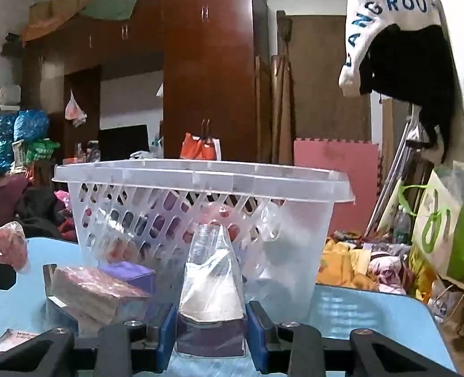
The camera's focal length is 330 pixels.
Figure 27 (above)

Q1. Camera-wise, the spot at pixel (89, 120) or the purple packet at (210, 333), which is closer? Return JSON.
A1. {"answer": "purple packet at (210, 333)"}

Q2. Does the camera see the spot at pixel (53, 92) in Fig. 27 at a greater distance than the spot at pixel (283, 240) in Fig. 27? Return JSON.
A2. {"answer": true}

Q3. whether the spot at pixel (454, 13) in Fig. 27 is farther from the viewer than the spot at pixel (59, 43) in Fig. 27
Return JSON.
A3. {"answer": false}

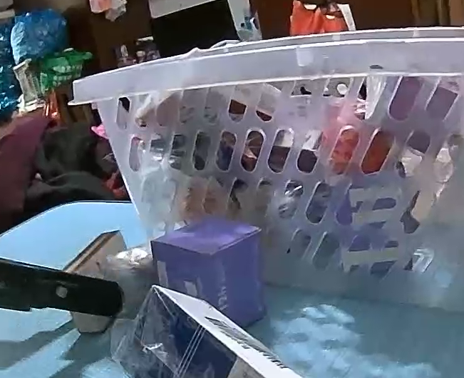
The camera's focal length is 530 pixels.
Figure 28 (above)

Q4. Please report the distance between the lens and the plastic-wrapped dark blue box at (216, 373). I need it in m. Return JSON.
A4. {"answer_m": 0.14}

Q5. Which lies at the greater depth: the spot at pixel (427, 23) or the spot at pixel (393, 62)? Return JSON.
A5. {"answer": "spot at pixel (427, 23)"}

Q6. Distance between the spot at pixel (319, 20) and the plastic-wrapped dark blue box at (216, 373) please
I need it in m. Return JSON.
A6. {"answer_m": 2.47}

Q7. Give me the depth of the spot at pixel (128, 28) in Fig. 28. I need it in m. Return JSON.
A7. {"answer_m": 3.45}

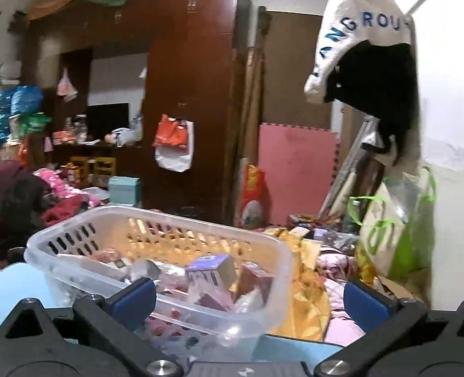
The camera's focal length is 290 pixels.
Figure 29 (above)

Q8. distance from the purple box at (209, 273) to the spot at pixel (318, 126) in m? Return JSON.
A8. {"answer_m": 2.68}

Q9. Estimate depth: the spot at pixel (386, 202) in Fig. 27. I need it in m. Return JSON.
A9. {"answer_m": 1.74}

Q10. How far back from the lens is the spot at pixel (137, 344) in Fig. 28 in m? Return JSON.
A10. {"answer_m": 0.16}

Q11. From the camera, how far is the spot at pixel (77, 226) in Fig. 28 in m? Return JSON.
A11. {"answer_m": 0.47}

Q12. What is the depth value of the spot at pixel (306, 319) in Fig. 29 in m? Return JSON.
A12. {"answer_m": 0.76}

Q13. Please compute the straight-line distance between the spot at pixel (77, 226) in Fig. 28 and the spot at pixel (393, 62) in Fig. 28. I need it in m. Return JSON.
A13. {"answer_m": 0.35}

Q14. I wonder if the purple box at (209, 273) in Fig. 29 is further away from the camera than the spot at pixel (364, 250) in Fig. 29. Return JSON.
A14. {"answer": false}

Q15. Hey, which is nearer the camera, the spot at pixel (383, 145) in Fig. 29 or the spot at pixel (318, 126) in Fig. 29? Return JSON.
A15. {"answer": "spot at pixel (383, 145) in Fig. 29"}

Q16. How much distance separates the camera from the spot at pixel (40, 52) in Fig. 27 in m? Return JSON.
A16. {"answer_m": 3.10}

